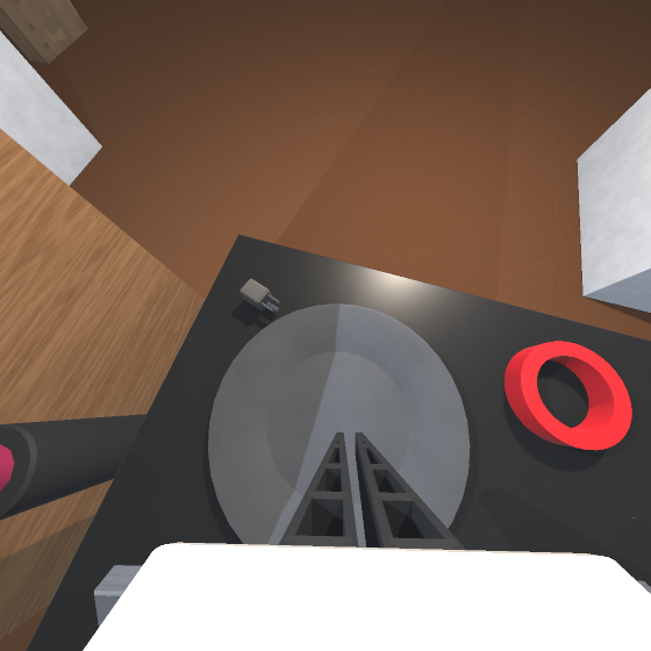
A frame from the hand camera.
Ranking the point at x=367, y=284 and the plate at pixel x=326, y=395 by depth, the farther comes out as the point at x=367, y=284.
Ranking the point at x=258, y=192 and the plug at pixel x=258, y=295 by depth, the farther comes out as the point at x=258, y=192.
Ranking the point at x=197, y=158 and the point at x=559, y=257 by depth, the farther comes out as the point at x=197, y=158.
